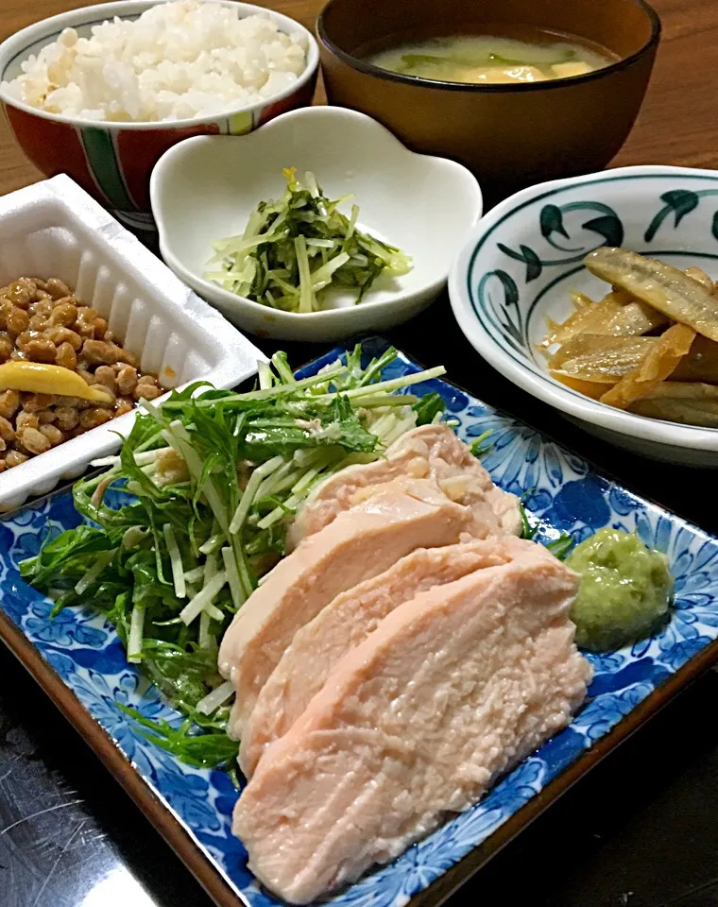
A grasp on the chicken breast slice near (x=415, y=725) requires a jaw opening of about 0.04 meters.
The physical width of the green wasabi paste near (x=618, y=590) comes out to 0.03 meters.
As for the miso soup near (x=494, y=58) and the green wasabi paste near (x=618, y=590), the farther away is the miso soup.
